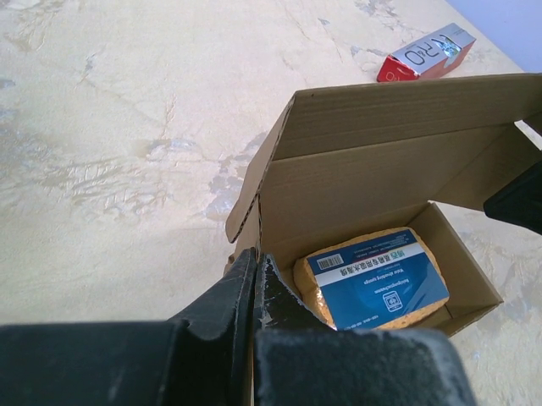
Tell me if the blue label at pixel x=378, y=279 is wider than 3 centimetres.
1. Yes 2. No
1
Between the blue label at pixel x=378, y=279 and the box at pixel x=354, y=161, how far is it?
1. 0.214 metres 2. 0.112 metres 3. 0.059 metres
2
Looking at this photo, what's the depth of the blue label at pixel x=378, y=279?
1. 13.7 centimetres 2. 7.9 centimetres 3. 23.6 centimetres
3
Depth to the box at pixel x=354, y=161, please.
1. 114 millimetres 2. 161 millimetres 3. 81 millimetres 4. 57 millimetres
2
